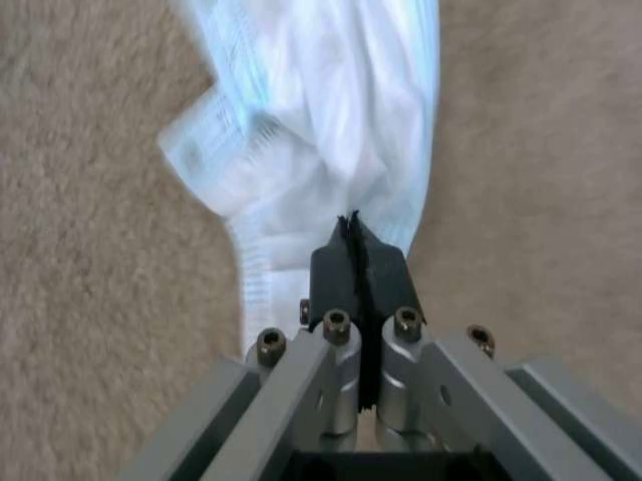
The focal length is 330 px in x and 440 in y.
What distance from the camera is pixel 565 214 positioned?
0.15m

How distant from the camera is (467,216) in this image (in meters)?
0.15

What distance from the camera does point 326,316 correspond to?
93 mm

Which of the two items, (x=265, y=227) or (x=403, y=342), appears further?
(x=265, y=227)

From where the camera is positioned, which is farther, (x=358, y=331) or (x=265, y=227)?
(x=265, y=227)

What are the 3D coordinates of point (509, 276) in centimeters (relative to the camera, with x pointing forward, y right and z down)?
(14.4, 8.4, 1.1)

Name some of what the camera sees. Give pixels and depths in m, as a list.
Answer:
- crumpled white tissue (314, 133): 0.138 m
- carpet (548, 200): 0.152 m

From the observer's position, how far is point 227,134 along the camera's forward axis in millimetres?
140

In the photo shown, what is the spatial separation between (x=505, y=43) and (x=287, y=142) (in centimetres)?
11.6

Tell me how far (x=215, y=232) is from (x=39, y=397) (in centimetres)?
7.6

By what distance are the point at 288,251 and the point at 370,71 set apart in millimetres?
68

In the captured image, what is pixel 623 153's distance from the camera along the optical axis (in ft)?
0.53

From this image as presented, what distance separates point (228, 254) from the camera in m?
0.13

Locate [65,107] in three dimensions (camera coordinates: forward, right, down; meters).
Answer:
(0.134, -0.105, -0.042)

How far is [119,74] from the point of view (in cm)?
13.9

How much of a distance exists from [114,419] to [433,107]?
16.0 centimetres

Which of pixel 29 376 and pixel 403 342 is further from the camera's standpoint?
pixel 29 376

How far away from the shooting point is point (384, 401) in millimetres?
96
